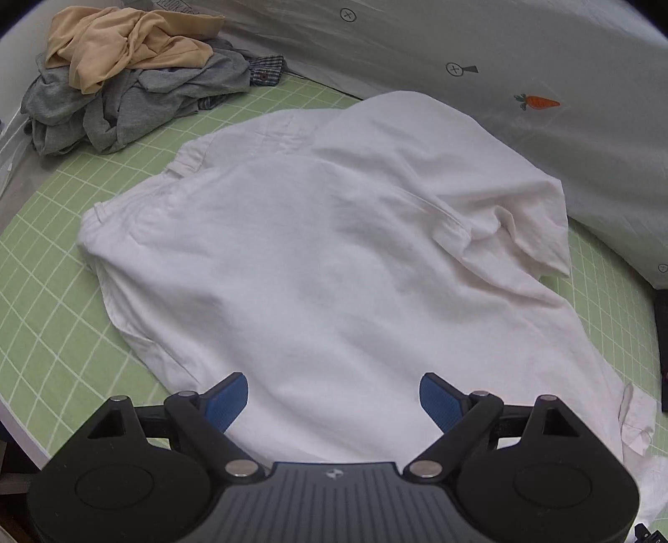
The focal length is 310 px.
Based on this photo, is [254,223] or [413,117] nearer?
[254,223]

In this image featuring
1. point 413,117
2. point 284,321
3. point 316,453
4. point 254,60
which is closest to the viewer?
point 316,453

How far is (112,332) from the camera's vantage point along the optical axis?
9.06 inches

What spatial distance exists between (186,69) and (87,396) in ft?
1.48

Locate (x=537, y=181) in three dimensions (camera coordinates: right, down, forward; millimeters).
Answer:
(241, -144, 288)

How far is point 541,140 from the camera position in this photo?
1.185 feet

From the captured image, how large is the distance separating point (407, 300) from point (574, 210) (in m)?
0.42

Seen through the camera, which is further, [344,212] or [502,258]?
[502,258]

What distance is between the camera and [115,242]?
0.22 m

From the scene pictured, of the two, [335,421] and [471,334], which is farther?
[471,334]

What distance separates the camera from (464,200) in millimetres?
290

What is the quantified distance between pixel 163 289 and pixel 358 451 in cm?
19.8

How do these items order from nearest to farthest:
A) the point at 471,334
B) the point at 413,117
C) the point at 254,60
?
the point at 471,334 → the point at 413,117 → the point at 254,60

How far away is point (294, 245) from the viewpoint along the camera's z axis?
25.5 cm

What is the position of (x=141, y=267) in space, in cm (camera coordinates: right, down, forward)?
(-15.4, -2.8, 21.5)

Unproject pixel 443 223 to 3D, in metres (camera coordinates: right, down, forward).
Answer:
(0.103, -0.074, 0.273)

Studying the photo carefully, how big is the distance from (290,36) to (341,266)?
1.563ft

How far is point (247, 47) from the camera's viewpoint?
0.44 metres

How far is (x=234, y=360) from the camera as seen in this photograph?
230 mm

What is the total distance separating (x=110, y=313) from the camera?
218 millimetres

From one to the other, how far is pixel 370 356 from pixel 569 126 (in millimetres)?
460

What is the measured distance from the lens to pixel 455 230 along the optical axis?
273 mm
